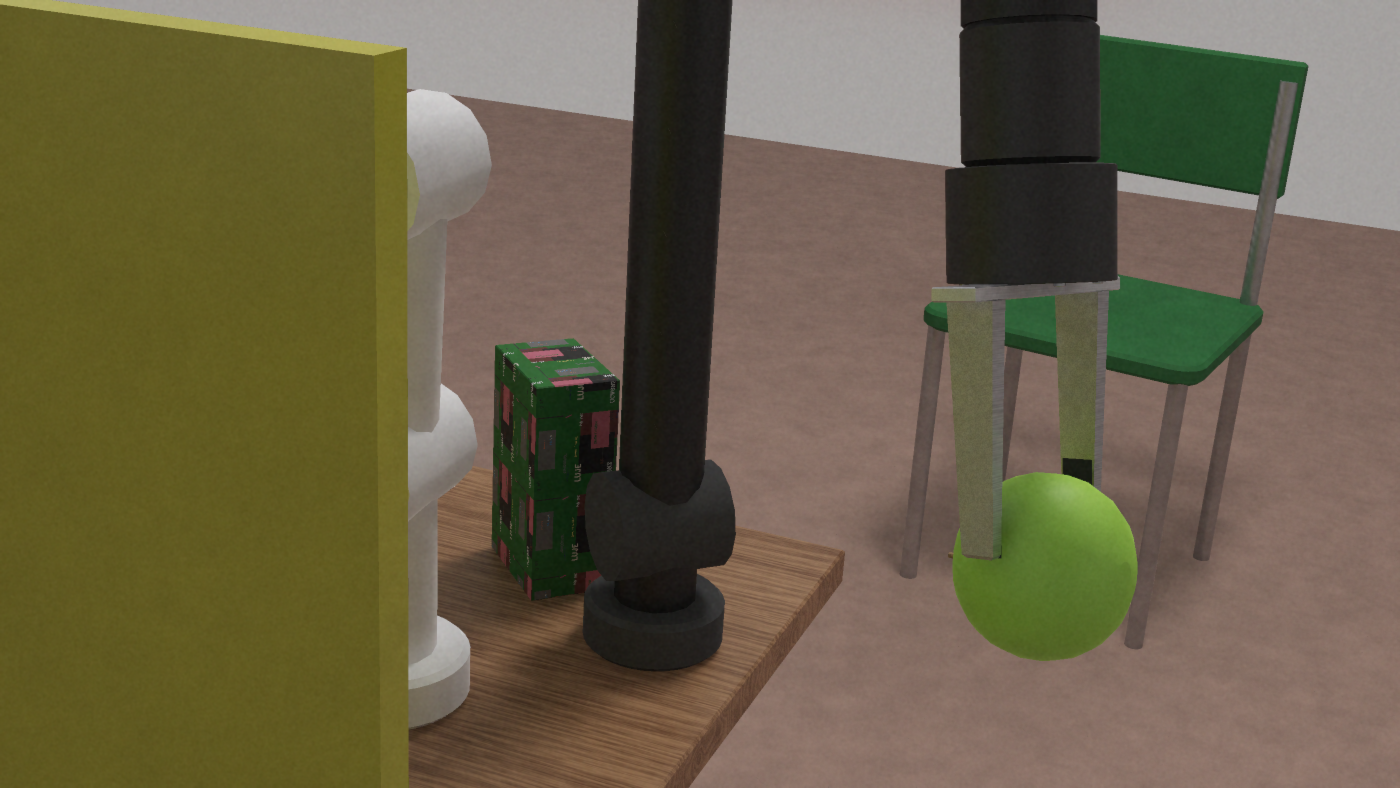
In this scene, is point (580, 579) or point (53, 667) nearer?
point (53, 667)

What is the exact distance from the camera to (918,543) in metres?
2.70

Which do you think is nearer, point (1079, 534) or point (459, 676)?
point (1079, 534)

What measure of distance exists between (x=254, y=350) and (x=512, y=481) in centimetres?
61.7

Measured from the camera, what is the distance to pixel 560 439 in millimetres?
1153

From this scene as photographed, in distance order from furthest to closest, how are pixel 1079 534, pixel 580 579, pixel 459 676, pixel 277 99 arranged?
pixel 580 579 → pixel 459 676 → pixel 1079 534 → pixel 277 99

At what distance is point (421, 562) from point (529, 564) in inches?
7.08

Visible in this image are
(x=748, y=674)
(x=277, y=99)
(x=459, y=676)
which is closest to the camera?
(x=277, y=99)

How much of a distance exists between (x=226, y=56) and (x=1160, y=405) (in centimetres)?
321.8

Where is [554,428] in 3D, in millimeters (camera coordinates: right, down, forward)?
(-101, 24, 1148)

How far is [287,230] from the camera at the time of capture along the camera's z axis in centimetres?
56.9

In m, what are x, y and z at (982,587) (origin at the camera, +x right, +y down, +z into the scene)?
(0.117, 0.080, 0.690)

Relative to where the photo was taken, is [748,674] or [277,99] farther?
[748,674]

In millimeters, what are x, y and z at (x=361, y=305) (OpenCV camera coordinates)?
(-116, -30, 567)

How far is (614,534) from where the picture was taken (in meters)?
1.08

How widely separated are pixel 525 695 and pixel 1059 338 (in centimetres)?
47.8

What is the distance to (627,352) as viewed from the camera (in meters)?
1.06

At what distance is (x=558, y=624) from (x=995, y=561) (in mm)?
532

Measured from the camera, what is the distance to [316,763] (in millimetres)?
641

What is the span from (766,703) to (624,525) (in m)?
1.31

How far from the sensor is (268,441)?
1.971 ft

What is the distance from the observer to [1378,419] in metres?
3.56

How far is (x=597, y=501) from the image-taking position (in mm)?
1109
